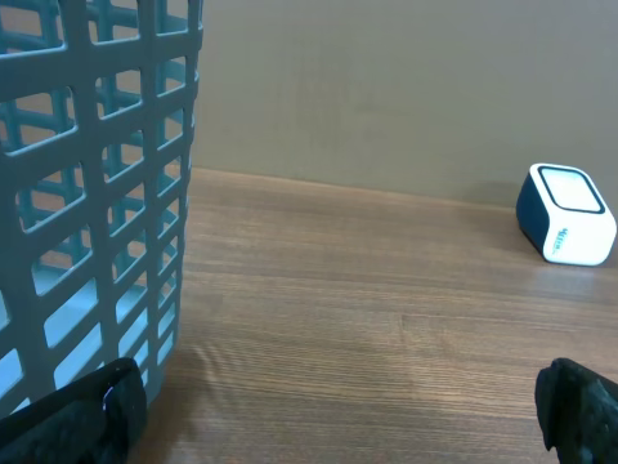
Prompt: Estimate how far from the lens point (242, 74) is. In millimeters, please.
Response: approx. 565 millimeters

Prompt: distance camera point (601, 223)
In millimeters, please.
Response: approx. 466 millimeters

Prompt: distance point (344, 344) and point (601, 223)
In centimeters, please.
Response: approx. 35.9 centimeters

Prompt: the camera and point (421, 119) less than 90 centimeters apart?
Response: yes

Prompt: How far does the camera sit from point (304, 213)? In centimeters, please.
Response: approx. 54.0 centimeters

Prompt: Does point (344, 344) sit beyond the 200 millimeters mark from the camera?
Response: yes

